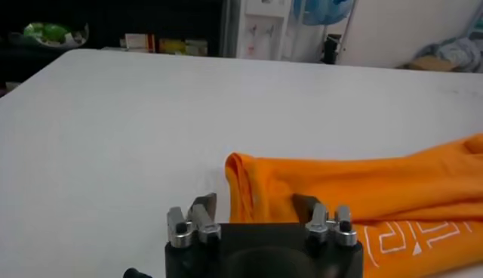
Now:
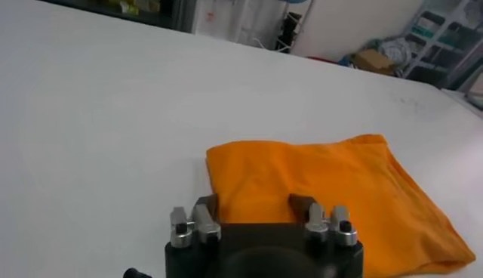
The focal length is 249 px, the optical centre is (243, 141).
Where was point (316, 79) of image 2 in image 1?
[348, 81]
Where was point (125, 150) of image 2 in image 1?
[163, 141]
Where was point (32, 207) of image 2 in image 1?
[93, 176]
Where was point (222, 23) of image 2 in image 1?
[262, 54]
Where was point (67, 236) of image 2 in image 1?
[114, 195]
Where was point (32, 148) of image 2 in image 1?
[96, 141]
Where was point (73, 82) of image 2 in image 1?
[128, 99]
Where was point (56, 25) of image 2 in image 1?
[119, 64]
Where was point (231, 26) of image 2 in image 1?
[271, 56]
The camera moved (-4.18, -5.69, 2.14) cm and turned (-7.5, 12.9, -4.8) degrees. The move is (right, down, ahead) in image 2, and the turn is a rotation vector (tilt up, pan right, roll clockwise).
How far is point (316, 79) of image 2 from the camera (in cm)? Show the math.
Match in image 1: (348, 81)
Lens distortion: small
With the camera's turn undone = (348, 81) rotated by (7.5, -12.9, 4.8) degrees = (295, 57)
Shift in y = 57 - 79 = -22 px
Pixels from centre = 57 - 141 = -84 px
Depth = (focal length * move down - pixels from centre * move ahead) / shift = (249 * (-5.69) - (-84) * 2.14) / (-22) = (-1416.81 - (-179.76)) / (-22) = -1237.05 / (-22) = 56.2 cm
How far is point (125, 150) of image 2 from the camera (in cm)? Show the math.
Match in image 1: (163, 141)
Lens distortion: small
With the camera's turn undone = (163, 141) rotated by (7.5, -12.9, 4.8) degrees = (96, 96)
Shift in y = 96 - 150 = -54 px
Pixels from centre = 96 - 141 = -45 px
Depth = (focal length * move down - pixels from centre * move ahead) / shift = (249 * (-5.69) - (-45) * 2.14) / (-54) = (-1416.81 - (-96.3)) / (-54) = -1320.51 / (-54) = 24.5 cm
